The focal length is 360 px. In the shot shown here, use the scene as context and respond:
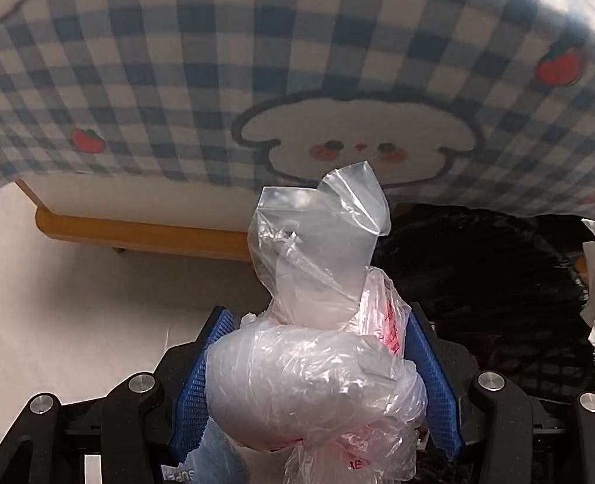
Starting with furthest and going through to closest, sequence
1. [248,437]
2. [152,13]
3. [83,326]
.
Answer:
[83,326]
[152,13]
[248,437]

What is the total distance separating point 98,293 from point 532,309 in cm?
57.5

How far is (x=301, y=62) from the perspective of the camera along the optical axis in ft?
0.43

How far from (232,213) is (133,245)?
0.13 metres

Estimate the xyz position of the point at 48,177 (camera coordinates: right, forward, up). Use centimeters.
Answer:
(-23.6, 27.8, 5.7)

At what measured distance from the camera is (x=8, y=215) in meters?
0.53

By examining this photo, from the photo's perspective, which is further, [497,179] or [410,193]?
[410,193]

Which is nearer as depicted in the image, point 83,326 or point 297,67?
point 297,67

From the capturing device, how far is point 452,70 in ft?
0.42

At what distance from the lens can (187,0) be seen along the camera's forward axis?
0.10m

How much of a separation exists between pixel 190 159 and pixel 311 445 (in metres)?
0.17

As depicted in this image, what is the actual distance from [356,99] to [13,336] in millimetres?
623

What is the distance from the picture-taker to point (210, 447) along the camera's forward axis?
378mm

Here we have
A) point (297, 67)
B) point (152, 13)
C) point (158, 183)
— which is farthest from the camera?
point (158, 183)

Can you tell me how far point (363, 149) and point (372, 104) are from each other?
0.112 ft

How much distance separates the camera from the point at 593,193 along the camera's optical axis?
0.20 m

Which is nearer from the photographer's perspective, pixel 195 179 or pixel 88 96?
pixel 88 96

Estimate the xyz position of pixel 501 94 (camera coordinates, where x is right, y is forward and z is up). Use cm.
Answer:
(9.1, 13.4, 6.6)

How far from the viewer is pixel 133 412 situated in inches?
2.56

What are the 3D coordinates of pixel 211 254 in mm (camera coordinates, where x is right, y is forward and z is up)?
(-89, 364, -13)

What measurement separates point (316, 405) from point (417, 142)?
145 mm

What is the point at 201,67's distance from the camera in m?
0.14

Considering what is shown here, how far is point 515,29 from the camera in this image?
0.332 ft
